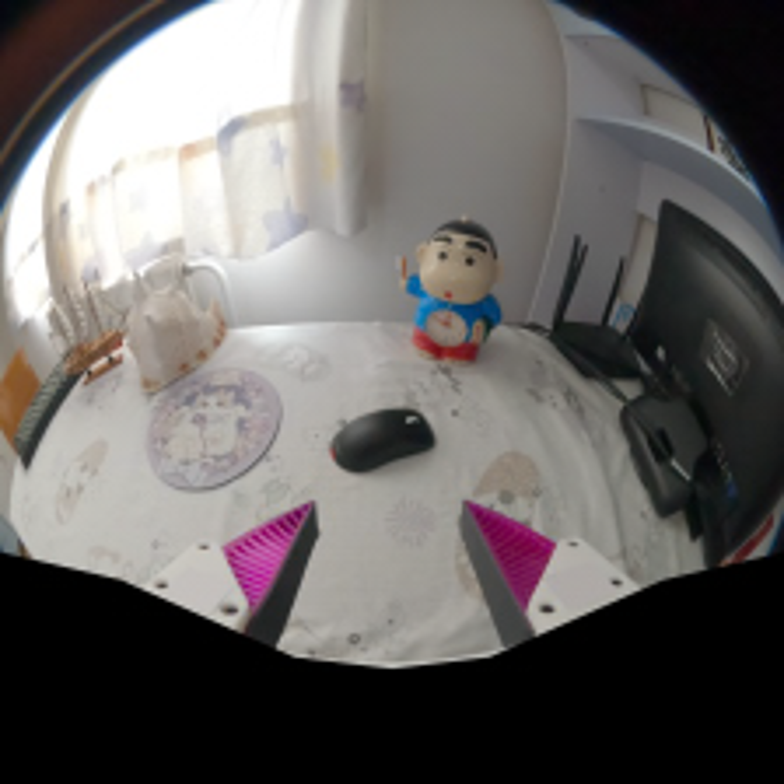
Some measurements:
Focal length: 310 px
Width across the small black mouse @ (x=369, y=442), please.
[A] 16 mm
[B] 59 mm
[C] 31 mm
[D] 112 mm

[B] 59 mm

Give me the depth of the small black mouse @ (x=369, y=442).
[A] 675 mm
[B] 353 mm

[B] 353 mm

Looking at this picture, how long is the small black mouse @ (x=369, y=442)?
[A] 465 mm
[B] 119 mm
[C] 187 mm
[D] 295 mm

[B] 119 mm

